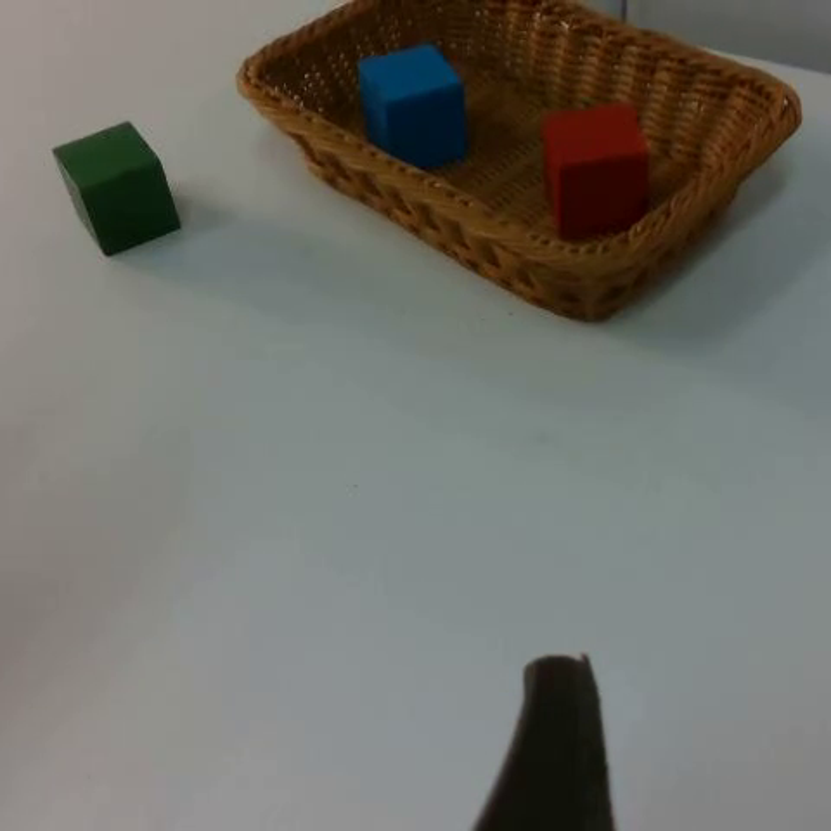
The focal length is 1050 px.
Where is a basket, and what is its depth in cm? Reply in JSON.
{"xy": [489, 234], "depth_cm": 52.2}
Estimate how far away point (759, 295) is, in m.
0.570
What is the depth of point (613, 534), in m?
0.472
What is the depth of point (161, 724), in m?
0.425
